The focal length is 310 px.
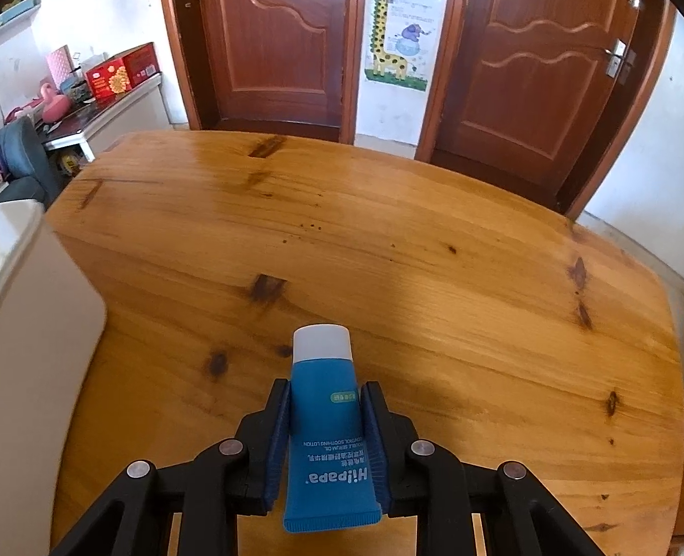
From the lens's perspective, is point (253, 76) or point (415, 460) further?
point (253, 76)

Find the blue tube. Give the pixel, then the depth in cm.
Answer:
(330, 443), 9.1 cm

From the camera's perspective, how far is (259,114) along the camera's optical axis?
1.51 m

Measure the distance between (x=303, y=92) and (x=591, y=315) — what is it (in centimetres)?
158.7

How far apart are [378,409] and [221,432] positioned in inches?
3.04

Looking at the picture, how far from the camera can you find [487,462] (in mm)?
116

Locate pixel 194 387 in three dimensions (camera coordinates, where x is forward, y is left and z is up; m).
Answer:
(0.131, 0.072, -0.052)

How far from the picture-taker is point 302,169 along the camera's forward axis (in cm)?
22.5

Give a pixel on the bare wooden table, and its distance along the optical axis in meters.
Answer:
(423, 270), 0.176 meters

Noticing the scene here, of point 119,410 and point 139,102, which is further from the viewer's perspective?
point 139,102

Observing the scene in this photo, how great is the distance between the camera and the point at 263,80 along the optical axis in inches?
52.64

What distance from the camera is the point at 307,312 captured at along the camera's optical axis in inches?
6.19

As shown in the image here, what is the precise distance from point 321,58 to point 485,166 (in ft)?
3.19

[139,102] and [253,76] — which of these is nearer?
[139,102]

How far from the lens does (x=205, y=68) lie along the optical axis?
1246 millimetres

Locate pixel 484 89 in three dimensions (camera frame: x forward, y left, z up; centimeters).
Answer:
(109.8, -64.8, 87.0)

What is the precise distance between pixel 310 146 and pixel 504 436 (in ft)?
0.82

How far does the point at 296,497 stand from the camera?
0.08 meters

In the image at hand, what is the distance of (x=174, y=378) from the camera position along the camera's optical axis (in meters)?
0.13
